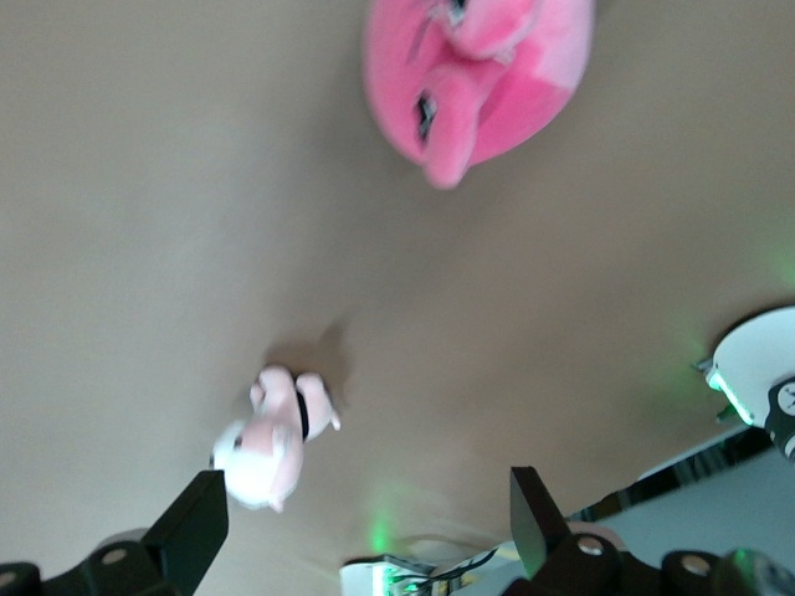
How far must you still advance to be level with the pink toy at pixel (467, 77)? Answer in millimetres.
117mm.
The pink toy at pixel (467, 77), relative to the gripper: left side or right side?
Right.
